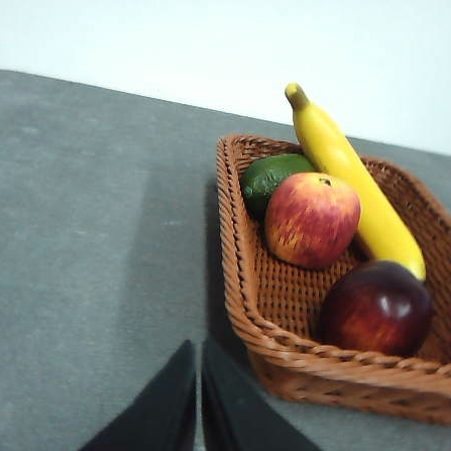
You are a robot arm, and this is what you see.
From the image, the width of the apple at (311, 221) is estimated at 6.5 centimetres.
